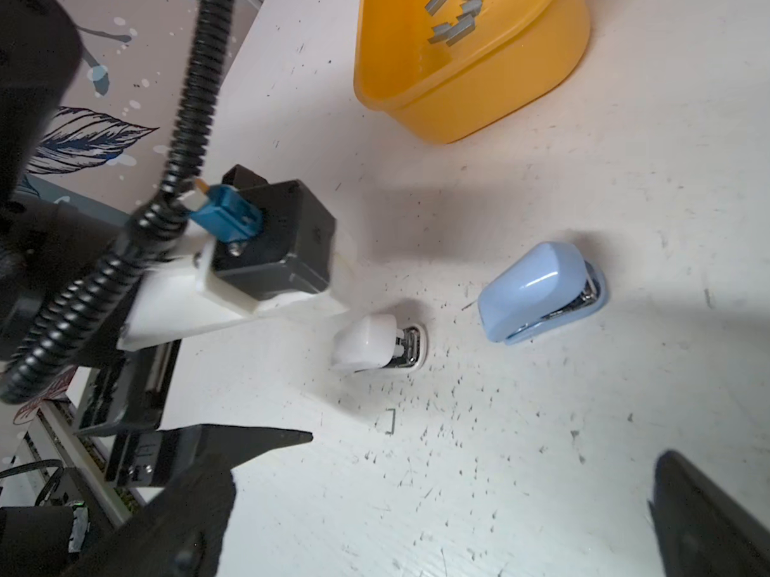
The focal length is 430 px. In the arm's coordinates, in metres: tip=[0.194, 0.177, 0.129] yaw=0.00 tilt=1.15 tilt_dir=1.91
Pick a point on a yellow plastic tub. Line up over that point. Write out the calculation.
Yellow plastic tub: pixel (467, 106)
Going straight down, the gripper lands at: (608, 492)
Offset right in the picture ~ -0.034 m
Offset up in the picture ~ 0.202 m
Picture right, in the arm's axes = (cos(yaw), sin(yaw)) = (cos(0.00), sin(0.00)) = (1.000, 0.000)
Picture up, in the arm's axes = (-sin(yaw), cos(yaw)) = (0.000, 1.000)
Move = offset right * picture right + offset up * picture up = -0.034 * (1.000, 0.000) + 0.202 * (0.000, 1.000) = (-0.034, 0.202) m
Goal = tip + move = (0.194, 0.177) + (-0.034, 0.202) = (0.160, 0.379) m
Length of the move = sqrt((-0.034)**2 + 0.202**2) = 0.205 m
Lined up before moving (within 0.02 m)? 0.205 >= 0.02, so no
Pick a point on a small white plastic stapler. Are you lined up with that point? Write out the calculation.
Small white plastic stapler: pixel (364, 341)
Going straight down, the gripper lands at: (608, 492)
Offset right in the picture ~ -0.109 m
Offset up in the picture ~ 0.071 m
Picture right, in the arm's axes = (cos(yaw), sin(yaw)) = (cos(0.00), sin(0.00)) = (1.000, 0.000)
Picture up, in the arm's axes = (-sin(yaw), cos(yaw)) = (0.000, 1.000)
Move = offset right * picture right + offset up * picture up = -0.109 * (1.000, 0.000) + 0.071 * (0.000, 1.000) = (-0.109, 0.071) m
Goal = tip + move = (0.194, 0.177) + (-0.109, 0.071) = (0.085, 0.248) m
Length of the move = sqrt((-0.109)**2 + 0.071**2) = 0.130 m
Lined up (within 0.02 m)? 0.130 >= 0.02, so no
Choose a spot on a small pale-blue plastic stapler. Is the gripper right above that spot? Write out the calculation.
Small pale-blue plastic stapler: pixel (535, 289)
Going straight down, the gripper lands at: (608, 492)
Offset right in the picture ~ -0.004 m
Offset up in the picture ~ 0.073 m
Picture right, in the arm's axes = (cos(yaw), sin(yaw)) = (cos(0.00), sin(0.00)) = (1.000, 0.000)
Picture up, in the arm's axes = (-sin(yaw), cos(yaw)) = (0.000, 1.000)
Move = offset right * picture right + offset up * picture up = -0.004 * (1.000, 0.000) + 0.073 * (0.000, 1.000) = (-0.004, 0.073) m
Goal = tip + move = (0.194, 0.177) + (-0.004, 0.073) = (0.190, 0.250) m
Length of the move = sqrt((-0.004)**2 + 0.073**2) = 0.073 m
Lined up (within 0.02 m)? 0.073 >= 0.02, so no
